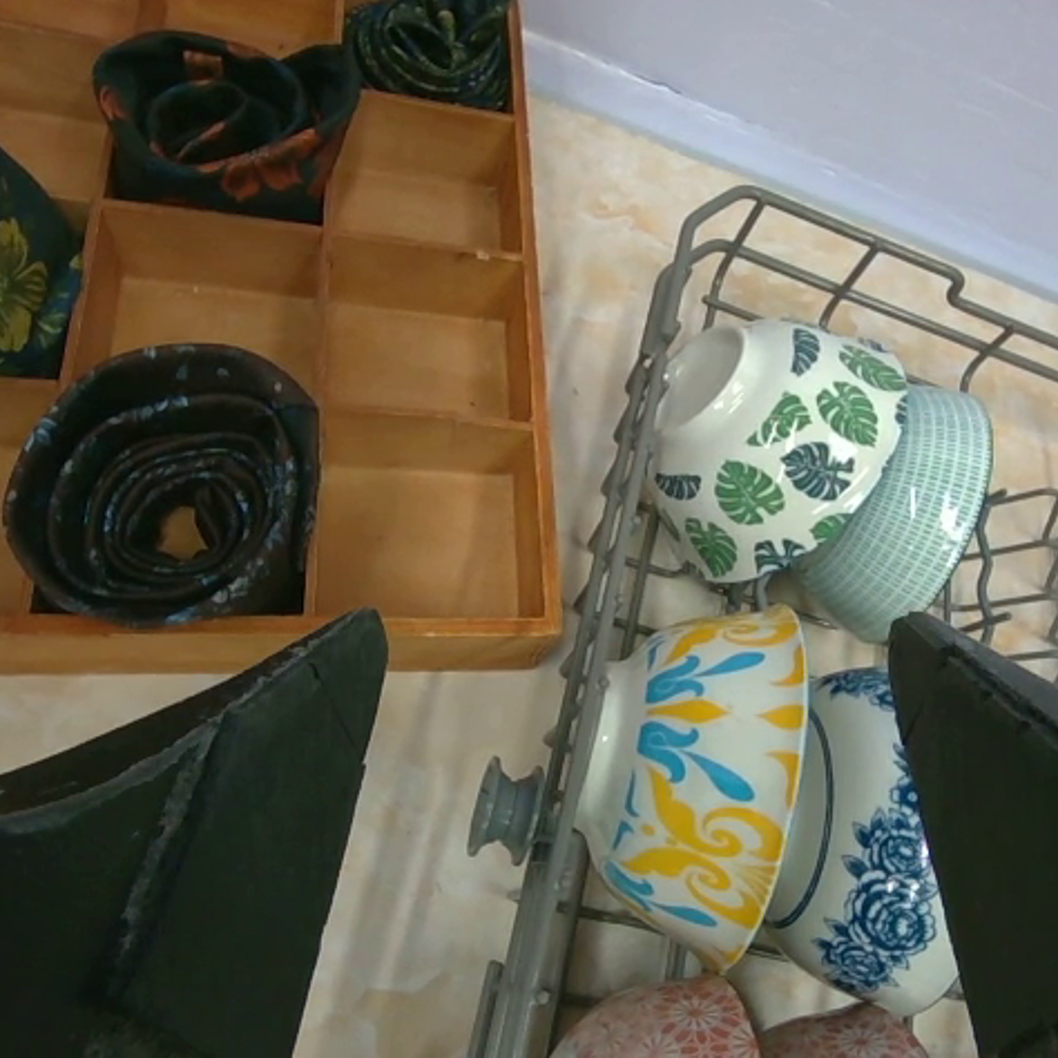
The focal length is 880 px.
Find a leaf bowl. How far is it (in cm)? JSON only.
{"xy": [766, 445], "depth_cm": 31.0}
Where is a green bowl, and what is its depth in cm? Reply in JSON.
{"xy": [911, 512], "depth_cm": 31.6}
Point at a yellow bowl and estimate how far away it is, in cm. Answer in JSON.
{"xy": [699, 780], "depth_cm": 24.1}
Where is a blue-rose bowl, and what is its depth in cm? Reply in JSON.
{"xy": [867, 880], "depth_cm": 25.5}
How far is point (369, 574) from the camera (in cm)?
34.6
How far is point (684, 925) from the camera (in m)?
0.250
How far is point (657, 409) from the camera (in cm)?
33.3
